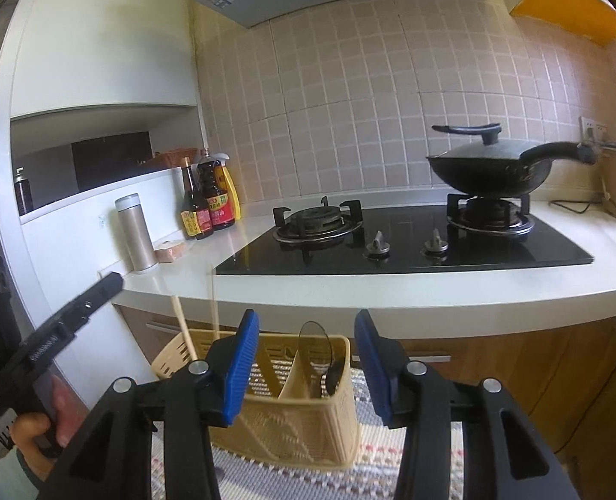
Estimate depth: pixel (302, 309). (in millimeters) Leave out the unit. 342
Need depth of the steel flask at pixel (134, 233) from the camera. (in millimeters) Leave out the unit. 559
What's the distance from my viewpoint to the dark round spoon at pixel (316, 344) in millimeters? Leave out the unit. 220
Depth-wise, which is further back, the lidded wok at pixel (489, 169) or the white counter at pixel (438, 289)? lidded wok
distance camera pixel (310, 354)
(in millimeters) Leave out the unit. 224
